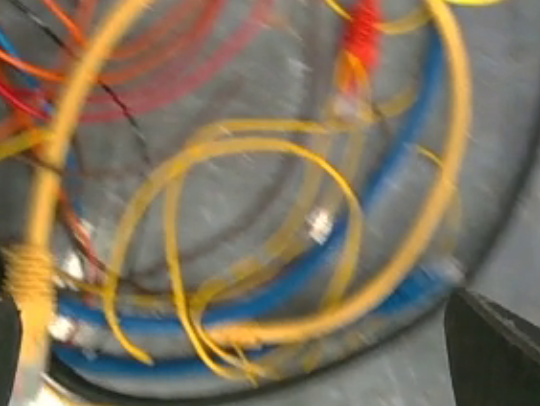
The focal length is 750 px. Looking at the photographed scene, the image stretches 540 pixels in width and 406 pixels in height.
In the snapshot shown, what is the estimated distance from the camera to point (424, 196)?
0.323 meters

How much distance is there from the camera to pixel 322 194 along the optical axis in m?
0.296

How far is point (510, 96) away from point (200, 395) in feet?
0.638

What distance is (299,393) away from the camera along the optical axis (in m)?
0.301

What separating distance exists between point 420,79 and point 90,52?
14.7 centimetres

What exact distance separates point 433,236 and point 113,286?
0.146 m

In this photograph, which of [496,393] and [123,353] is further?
[123,353]

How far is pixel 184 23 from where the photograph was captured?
260mm

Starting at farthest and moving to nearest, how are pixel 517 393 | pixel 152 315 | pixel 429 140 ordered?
pixel 429 140 > pixel 152 315 > pixel 517 393

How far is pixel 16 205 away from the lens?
236 mm

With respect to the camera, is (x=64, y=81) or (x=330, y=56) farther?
(x=330, y=56)

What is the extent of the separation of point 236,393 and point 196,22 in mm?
131

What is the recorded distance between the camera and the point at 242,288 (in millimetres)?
278

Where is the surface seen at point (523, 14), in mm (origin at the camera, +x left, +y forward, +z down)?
(-113, 342, -84)

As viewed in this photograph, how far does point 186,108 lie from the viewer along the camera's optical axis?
264 mm

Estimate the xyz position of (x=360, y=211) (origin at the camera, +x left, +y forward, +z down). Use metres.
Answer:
(-0.036, 0.301, 0.004)

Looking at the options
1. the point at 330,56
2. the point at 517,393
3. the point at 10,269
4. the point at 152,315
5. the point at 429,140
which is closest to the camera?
the point at 517,393

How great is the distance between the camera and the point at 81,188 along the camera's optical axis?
9.74 inches

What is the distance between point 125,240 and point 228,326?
48 mm

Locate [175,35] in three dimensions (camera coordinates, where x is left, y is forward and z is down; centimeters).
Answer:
(3.3, 25.9, -5.8)

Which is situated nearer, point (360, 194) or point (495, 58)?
point (360, 194)

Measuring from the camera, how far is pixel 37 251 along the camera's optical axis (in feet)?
0.705

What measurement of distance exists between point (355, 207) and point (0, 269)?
137 millimetres
